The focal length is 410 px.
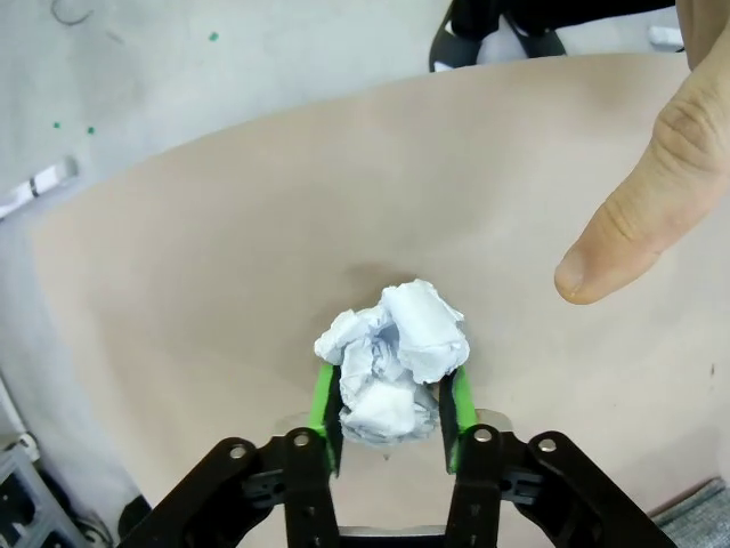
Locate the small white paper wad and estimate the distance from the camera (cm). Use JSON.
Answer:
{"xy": [395, 354], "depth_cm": 13.5}

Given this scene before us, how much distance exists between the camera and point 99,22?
33.22 inches

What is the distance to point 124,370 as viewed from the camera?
0.15 metres

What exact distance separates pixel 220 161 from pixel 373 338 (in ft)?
0.26

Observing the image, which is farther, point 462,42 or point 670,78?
point 462,42

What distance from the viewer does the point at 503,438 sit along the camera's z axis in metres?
0.10

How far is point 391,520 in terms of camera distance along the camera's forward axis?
177 millimetres

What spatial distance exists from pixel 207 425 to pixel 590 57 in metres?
0.22

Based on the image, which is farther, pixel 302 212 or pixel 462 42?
pixel 462 42

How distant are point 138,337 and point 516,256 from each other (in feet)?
0.49

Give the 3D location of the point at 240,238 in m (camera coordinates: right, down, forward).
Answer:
(-0.046, -0.015, 0.140)

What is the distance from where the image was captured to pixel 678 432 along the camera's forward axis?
0.18 meters

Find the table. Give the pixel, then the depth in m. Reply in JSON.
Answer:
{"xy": [204, 297], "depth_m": 0.144}

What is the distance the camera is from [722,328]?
16.5 cm

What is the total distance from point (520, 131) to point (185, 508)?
0.15 meters

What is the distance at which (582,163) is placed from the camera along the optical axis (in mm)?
139

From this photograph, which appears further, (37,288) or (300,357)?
(37,288)

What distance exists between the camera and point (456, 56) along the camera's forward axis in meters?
0.79

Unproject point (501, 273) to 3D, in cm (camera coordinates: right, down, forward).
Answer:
(4.9, -0.3, 14.9)
